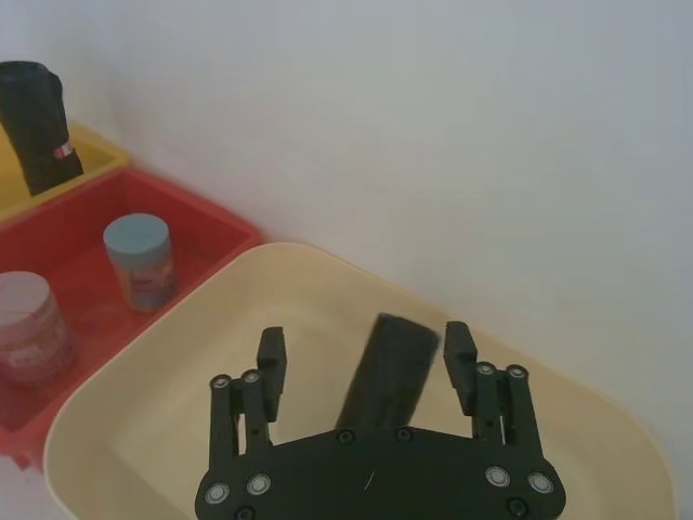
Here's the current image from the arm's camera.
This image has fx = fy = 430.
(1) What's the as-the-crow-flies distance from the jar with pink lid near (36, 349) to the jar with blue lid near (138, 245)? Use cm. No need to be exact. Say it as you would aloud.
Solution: ten centimetres
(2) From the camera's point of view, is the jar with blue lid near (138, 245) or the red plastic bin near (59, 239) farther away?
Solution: the red plastic bin
